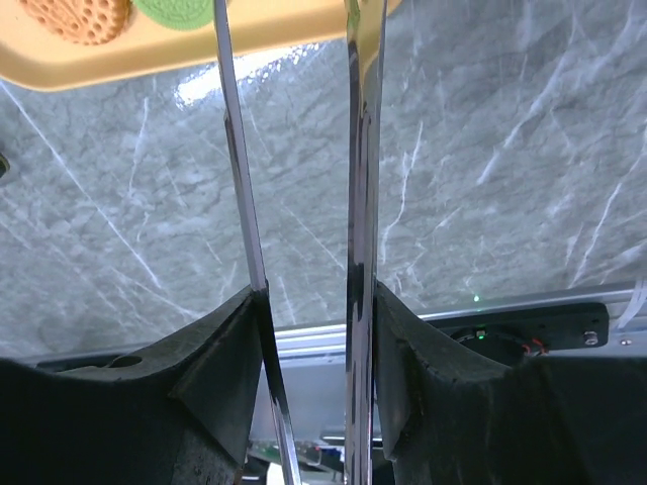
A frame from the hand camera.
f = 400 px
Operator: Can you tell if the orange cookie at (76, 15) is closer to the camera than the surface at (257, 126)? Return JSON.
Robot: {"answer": true}
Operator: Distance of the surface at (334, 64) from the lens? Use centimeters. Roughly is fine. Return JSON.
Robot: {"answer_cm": 19}
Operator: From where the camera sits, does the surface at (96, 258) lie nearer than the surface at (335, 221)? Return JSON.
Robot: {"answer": false}
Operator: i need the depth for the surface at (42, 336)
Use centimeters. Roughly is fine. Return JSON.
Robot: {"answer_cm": 55}
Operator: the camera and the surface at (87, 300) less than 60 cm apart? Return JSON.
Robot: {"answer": true}
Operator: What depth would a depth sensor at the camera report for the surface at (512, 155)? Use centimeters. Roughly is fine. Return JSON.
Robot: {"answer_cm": 22}
